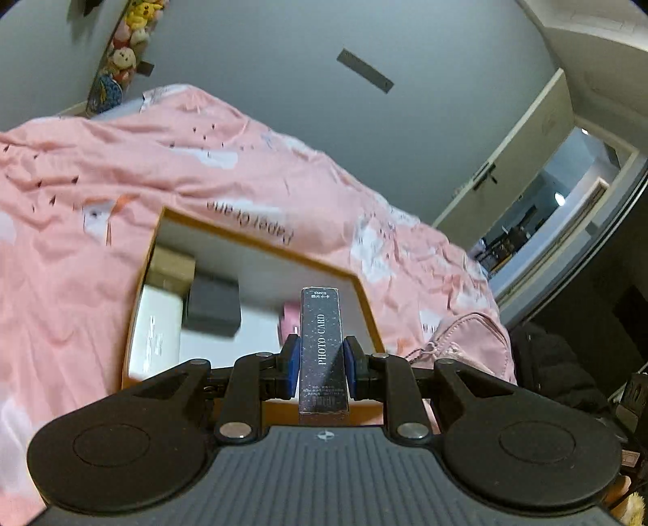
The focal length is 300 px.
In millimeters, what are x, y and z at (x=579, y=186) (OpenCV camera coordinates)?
(2912, -966, 2447)

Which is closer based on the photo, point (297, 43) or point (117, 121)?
point (117, 121)

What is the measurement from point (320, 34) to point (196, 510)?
6.840ft

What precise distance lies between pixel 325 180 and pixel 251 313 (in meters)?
0.39

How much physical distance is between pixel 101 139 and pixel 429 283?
36.64 inches

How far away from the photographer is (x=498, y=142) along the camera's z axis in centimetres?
198.0

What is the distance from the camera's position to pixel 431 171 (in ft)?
6.99

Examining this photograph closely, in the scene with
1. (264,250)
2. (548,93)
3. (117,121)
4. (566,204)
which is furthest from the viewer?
(566,204)

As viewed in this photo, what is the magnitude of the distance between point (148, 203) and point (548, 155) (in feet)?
9.12

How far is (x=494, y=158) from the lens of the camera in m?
1.80

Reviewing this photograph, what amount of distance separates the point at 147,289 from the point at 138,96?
198.4 centimetres

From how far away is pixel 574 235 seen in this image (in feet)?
5.58

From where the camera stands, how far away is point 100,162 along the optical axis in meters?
0.36

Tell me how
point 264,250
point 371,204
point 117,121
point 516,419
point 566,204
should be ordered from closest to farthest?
point 516,419, point 264,250, point 117,121, point 371,204, point 566,204

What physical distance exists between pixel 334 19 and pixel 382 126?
0.83m

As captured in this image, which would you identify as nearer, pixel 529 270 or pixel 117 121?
pixel 117 121

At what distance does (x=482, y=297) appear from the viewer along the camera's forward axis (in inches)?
34.14

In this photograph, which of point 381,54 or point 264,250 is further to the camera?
point 381,54

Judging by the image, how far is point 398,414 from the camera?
68 millimetres

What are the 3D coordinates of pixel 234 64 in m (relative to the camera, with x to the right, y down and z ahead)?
(-0.568, -1.288, 1.512)

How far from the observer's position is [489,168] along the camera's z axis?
6.035 ft

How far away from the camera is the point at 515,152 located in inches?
70.53

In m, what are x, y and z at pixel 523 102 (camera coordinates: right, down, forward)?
(1.582, -1.345, 1.754)
